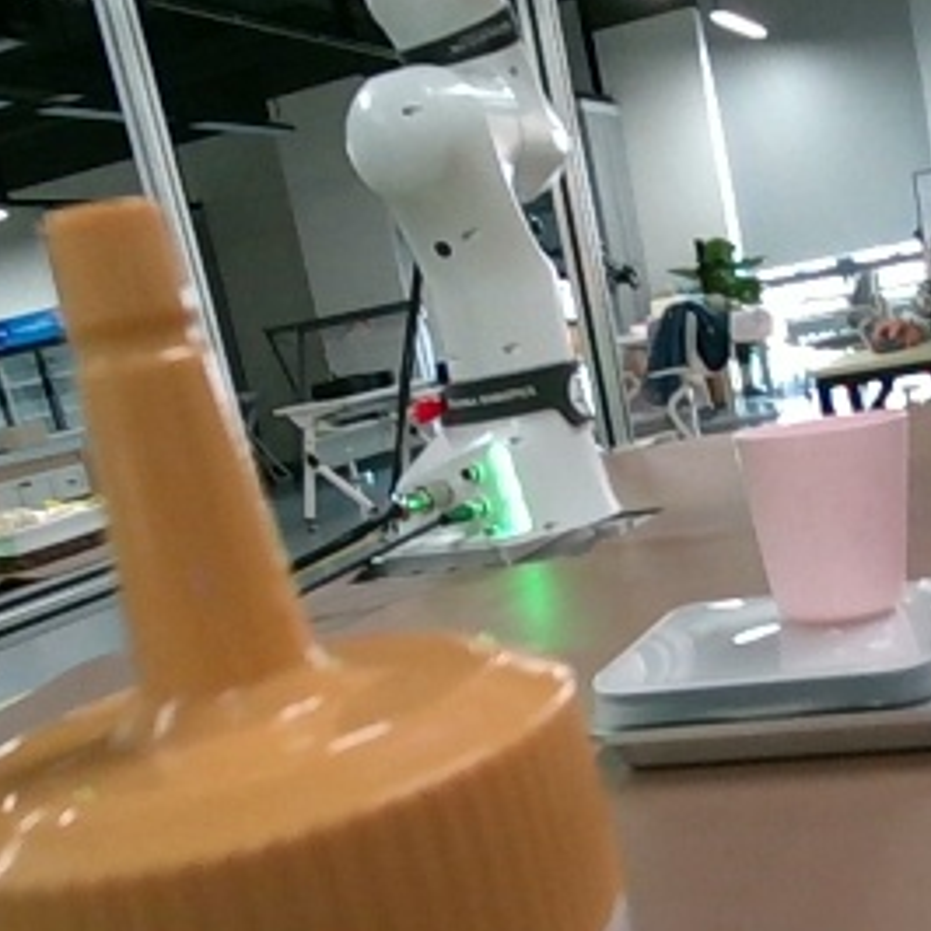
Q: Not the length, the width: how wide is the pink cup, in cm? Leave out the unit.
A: 6.5
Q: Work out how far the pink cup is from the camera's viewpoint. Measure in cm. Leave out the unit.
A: 55.9
